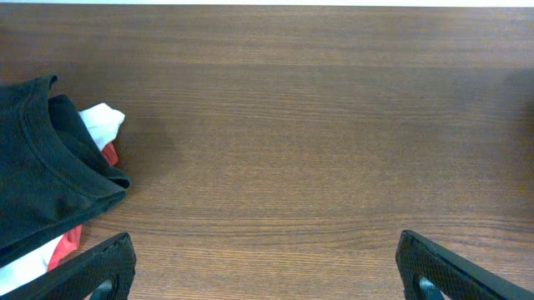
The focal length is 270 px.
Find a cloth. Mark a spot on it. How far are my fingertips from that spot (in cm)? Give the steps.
Where the fingertips would meet: pixel (265, 246), depth ~ 9.5 cm
Cloth: pixel (103, 119), depth ~ 35.7 cm
Forward = object depth - fingertip depth = 35.7 - 9.5 = 26.2 cm
Right of the fingertips ~ -21.8 cm
Down from the fingertips ~ -7.5 cm
Straight-line distance = sqrt(forward**2 + right**2 + down**2) = sqrt(26.2**2 + (-21.8)**2 + (-7.5)**2) = 34.9 cm
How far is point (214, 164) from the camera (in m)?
0.36
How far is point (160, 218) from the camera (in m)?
0.33
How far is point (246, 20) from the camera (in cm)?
47.9
